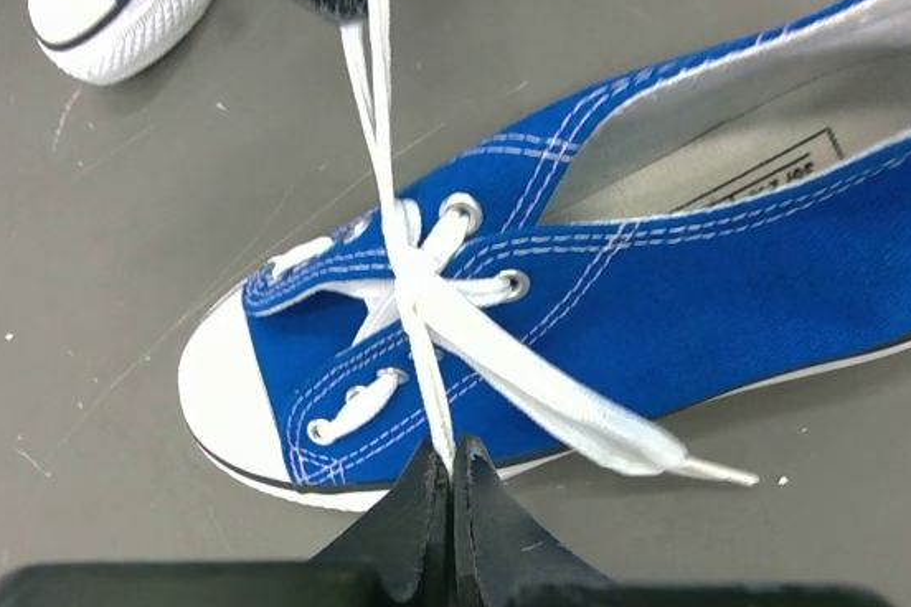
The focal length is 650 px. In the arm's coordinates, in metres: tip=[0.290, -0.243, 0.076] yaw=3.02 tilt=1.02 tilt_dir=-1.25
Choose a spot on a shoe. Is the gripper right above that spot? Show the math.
Shoe: at (104, 27)
Where the gripper would land: (519, 442)
Offset right in the image ≈ -0.196 m
Offset up in the image ≈ 0.169 m
Image right, in the arm's axes = (cos(yaw), sin(yaw)) = (cos(3.02), sin(3.02)) = (-0.993, 0.121)
Image up, in the arm's axes = (-sin(yaw), cos(yaw)) = (-0.121, -0.993)
Move = offset right × image right + offset up × image up = -0.196 × (-0.993, 0.121) + 0.169 × (-0.121, -0.993) = (0.174, -0.192) m
New position = tip + move = (0.290, -0.243) + (0.174, -0.192) = (0.464, -0.435) m
Distance to move = √(0.174² + (-0.192)²) = 0.259 m
Lined up (within 0.02 m)? 0.259 ≥ 0.02, so no
